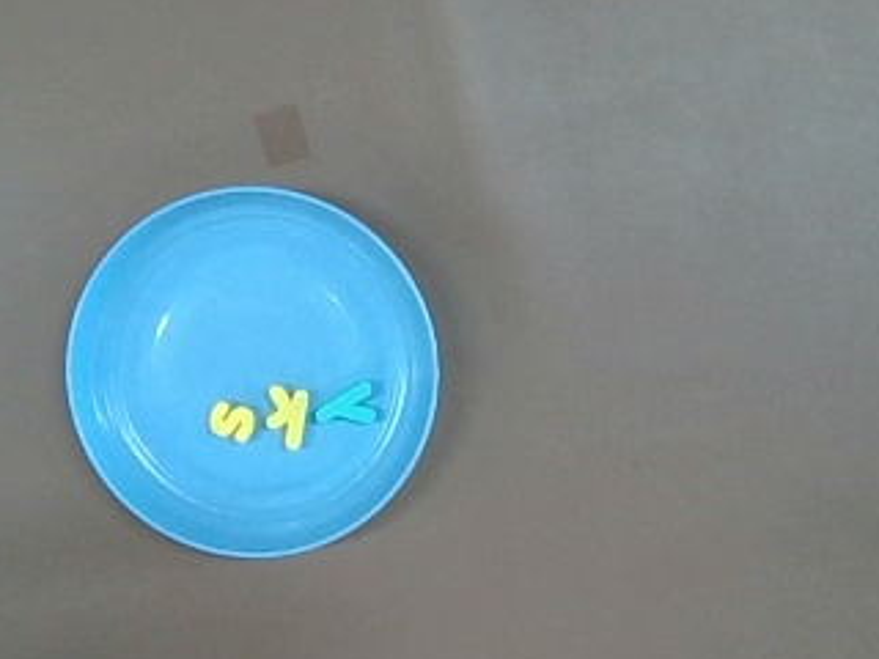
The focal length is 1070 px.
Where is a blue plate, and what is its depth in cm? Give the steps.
Location: (251, 355)
Edges: (67, 372), (438, 372)
Span in the image = 438 - 67 = 371 px
Real span ~ 19.8 cm
Distance from the camera = focal length * real span / span in the image = 1070 * 19.8 / 371 = 57.1 cm
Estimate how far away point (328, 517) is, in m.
0.581
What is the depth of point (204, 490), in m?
0.591
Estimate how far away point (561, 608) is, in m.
0.601
